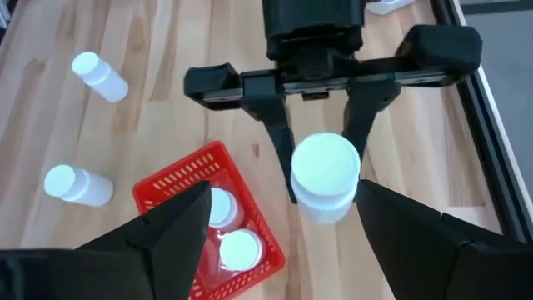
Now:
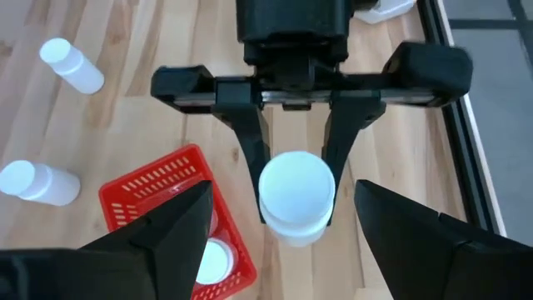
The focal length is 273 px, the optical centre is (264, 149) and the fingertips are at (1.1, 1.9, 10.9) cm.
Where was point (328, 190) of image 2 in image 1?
[353, 165]
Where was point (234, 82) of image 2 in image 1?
[259, 76]
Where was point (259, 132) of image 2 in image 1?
[284, 120]
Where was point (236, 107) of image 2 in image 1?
[263, 98]
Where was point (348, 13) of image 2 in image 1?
[362, 4]
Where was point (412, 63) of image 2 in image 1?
[424, 44]
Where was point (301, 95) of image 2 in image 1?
[321, 84]
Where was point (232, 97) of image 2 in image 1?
[258, 90]
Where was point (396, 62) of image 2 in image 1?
[407, 45]
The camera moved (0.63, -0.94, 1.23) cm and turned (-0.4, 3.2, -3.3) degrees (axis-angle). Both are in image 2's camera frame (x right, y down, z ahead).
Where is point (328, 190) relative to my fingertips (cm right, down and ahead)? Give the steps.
Same point in image 1: (353, 165)
Lens distortion: small
With the camera's turn undone = (353, 165) rotated by (0.4, -3.2, 3.3) degrees = (335, 167)
Disparity in y = 167 - 190 = -23 px
Pixels from centre = 167 - 149 = 18 px
Depth = (focal length × move down - pixels from centre × move ahead) / disparity = (273 × (-0.94) - 18 × 1.23) / (-23) = (-256.62 - 22.14) / (-23) = -278.76 / (-23) = 12.1 cm
Right of the camera = (x - centre x) × depth / focal length = (328 - 264) × 12.1 / 273 = 2.8 cm
Down from the camera = (y - centre y) × depth / focal length = (190 - 149) × 12.1 / 273 = 1.8 cm
From the fingertips = (right, down, depth) - fingertips = (2.8, 1.8, 12.1) - (1.1, 1.9, 10.9) = (1.7, -0.1, 1.2) cm
Between the fingers? maybe
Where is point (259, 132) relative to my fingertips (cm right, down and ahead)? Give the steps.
Same point in image 1: (284, 120)
Lens distortion: small
With the camera's turn undone = (284, 120) rotated by (0.4, -3.2, 3.3) degrees = (270, 119)
Disparity in y = 119 - 132 = -13 px
Pixels from centre = 119 - 149 = -30 px
Depth = (focal length × move down - pixels from centre × move ahead) / disparity = (273 × (-0.94) - (-30) × 1.23) / (-13) = (-256.62 - (-36.9)) / (-13) = -219.72 / (-13) = 16.9 cm
Right of the camera = (x - centre x) × depth / focal length = (259 - 264) × 16.9 / 273 = -0.3 cm
Down from the camera = (y - centre y) × depth / focal length = (132 - 149) × 16.9 / 273 = -1.1 cm
From the fingertips = (right, down, depth) - fingertips = (-0.3, -1.1, 16.9) - (1.1, 1.9, 10.9) = (-1.4, -3.0, 6.0) cm
Between the fingers? no
